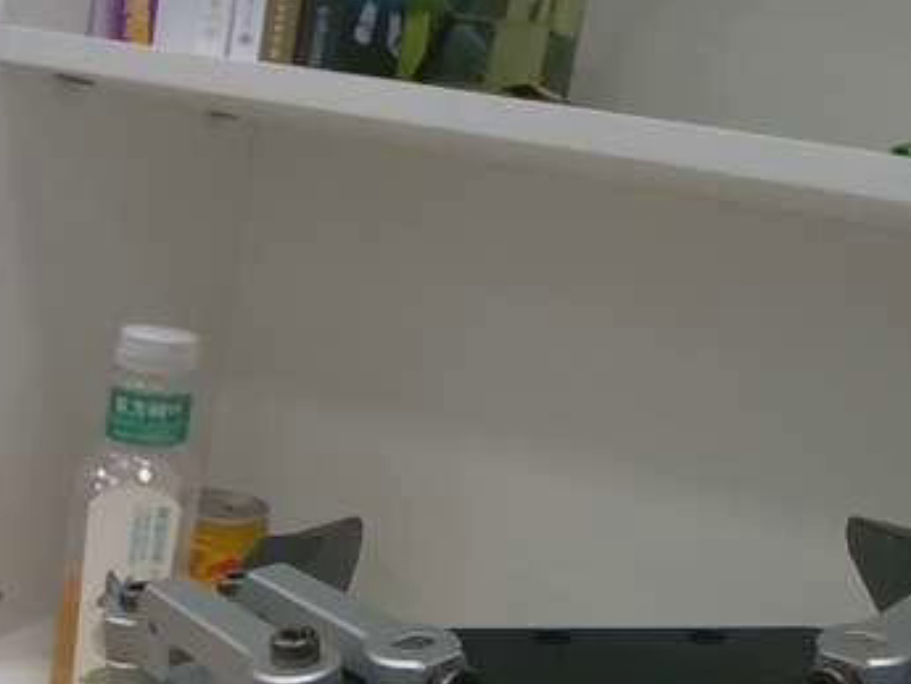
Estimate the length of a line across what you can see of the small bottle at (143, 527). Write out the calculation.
Physical size ≈ 5.6 cm
Edges: (73, 518), (185, 533)
Size in pixels = √((185 − 73)² + (533 − 518)²) = 113 px
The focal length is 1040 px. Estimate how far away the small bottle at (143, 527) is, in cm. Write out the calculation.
Depth = focal length × physical size / size in pixels = 1040 × 5.6 / 113 = 51.5 cm
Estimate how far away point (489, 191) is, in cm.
70.0
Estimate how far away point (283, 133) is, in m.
0.741
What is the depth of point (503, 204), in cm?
69.8
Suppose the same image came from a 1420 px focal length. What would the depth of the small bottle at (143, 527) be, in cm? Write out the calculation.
Depth = focal length × physical size / size in pixels = 1420 × 5.6 / 113 = 70.4 cm
